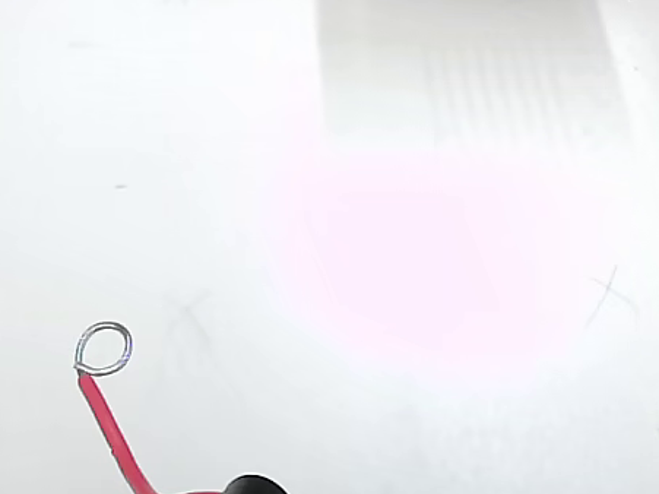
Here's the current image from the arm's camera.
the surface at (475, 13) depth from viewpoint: 29.8 centimeters.
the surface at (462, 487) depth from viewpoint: 23.3 centimeters.
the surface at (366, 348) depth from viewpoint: 24.8 centimeters.
